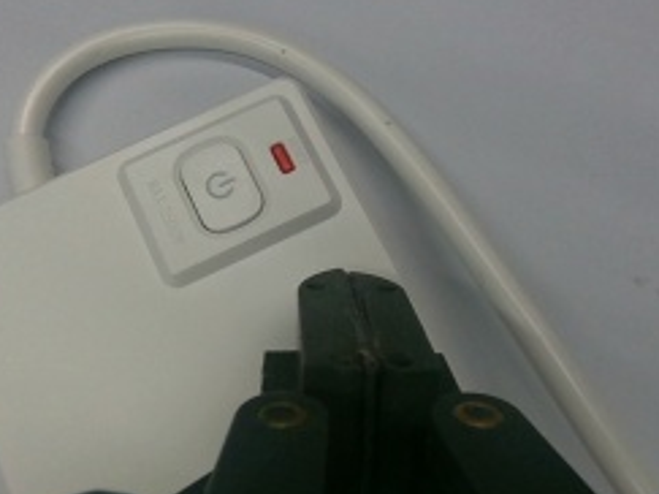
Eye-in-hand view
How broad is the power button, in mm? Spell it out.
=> thirteen millimetres
